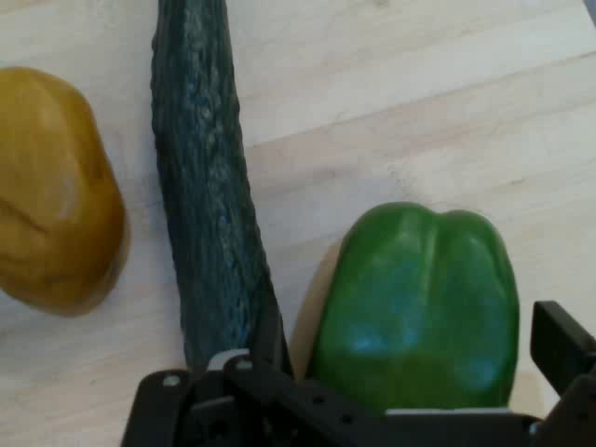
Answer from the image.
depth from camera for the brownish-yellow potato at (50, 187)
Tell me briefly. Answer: 19.1 centimeters, roughly.
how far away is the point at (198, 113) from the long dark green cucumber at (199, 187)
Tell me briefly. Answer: Roughly 3.0 centimeters.
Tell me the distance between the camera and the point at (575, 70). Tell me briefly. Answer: Maybe 26.1 centimeters.
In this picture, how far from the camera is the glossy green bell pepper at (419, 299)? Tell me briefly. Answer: Approximately 18.4 centimeters.
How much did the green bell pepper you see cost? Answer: I can't tell the pepper's price from a photo.
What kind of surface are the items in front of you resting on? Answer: A light wooden surface
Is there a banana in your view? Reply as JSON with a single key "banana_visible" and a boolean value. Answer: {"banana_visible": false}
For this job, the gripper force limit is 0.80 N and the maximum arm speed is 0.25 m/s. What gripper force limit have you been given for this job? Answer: My gripper force limit for this job is 0.80 N.
